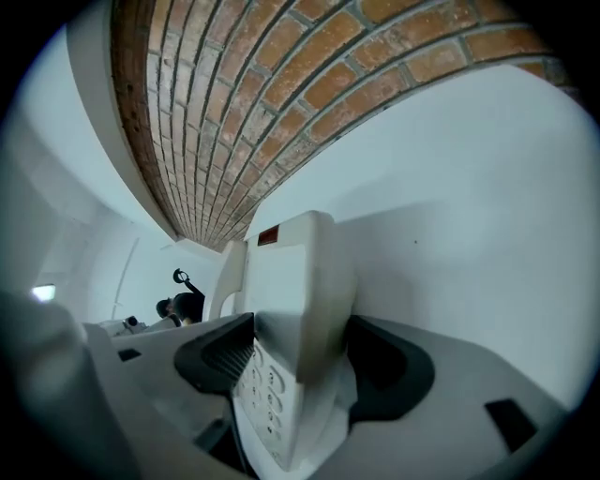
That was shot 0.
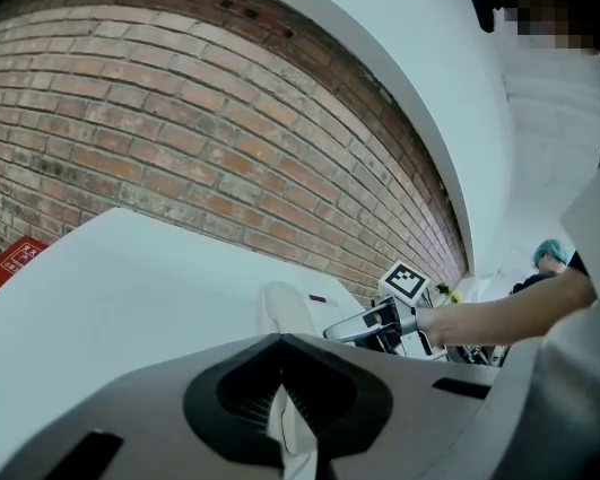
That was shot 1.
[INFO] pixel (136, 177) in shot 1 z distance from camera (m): 0.29
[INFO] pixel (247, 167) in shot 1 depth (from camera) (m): 0.41
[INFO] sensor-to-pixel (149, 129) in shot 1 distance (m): 0.27
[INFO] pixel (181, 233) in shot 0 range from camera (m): 1.68
